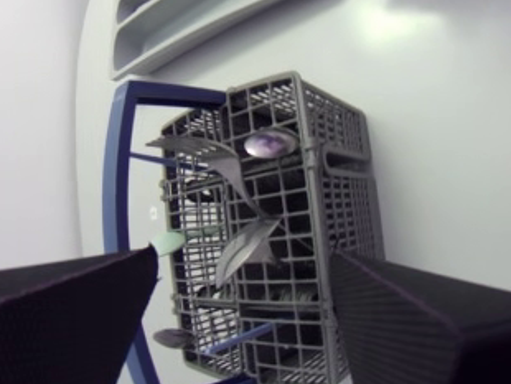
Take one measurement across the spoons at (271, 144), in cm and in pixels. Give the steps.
True span ≈ 3.3 cm
Opposite edges: (244, 144), (295, 144)
Span in the image = 295 − 244 = 51 px
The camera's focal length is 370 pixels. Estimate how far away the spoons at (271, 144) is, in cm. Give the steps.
Depth = focal length × true span / span in the image = 370 × 3.3 / 51 = 23.9 cm
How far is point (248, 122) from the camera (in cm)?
27.1
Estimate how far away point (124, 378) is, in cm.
55.8
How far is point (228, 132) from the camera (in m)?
0.275
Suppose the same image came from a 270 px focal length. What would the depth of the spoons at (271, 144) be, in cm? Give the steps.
Depth = focal length × true span / span in the image = 270 × 3.3 / 51 = 17.5 cm
